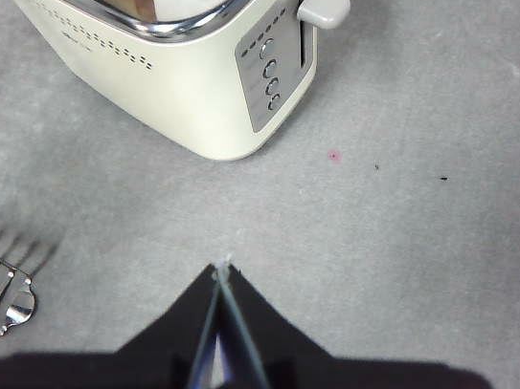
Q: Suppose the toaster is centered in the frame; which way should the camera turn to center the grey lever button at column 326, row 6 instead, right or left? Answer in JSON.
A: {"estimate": "right"}
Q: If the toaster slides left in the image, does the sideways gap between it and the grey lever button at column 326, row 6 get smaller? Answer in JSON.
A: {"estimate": "no"}
